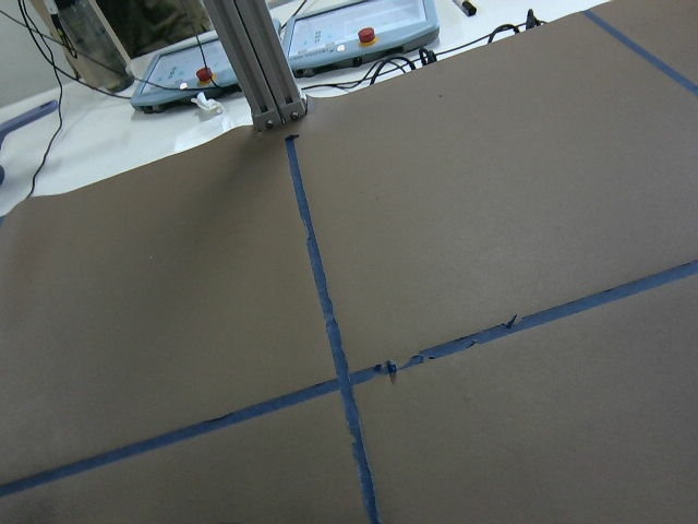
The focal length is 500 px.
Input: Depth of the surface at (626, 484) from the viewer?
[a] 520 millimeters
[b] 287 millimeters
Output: b
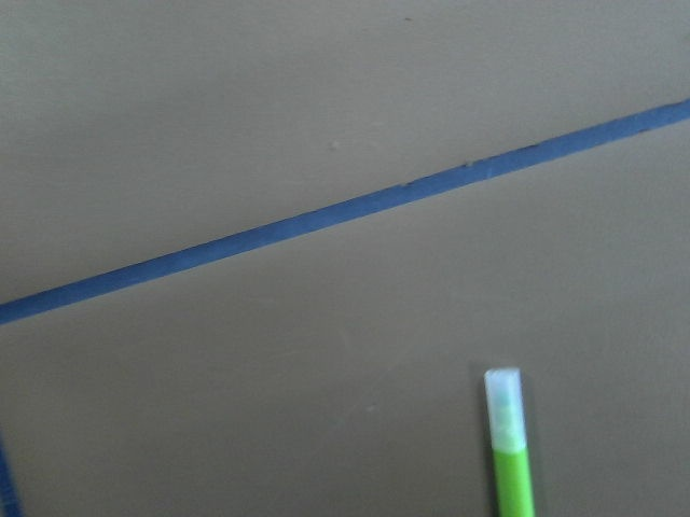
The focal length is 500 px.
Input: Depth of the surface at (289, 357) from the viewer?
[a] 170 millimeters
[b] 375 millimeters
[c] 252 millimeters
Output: c
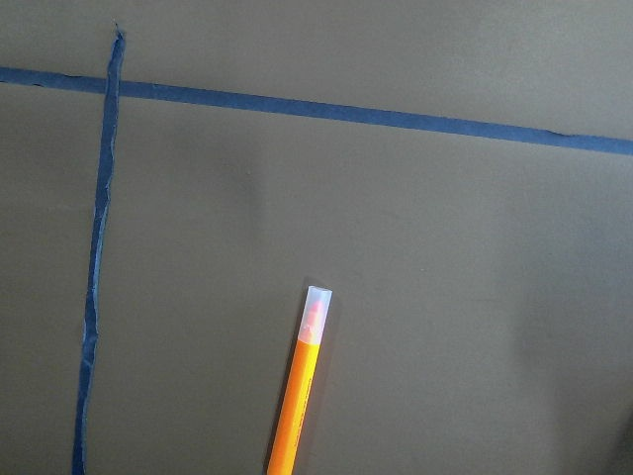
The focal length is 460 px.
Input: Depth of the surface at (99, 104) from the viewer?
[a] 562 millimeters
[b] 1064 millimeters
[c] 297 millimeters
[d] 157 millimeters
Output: c
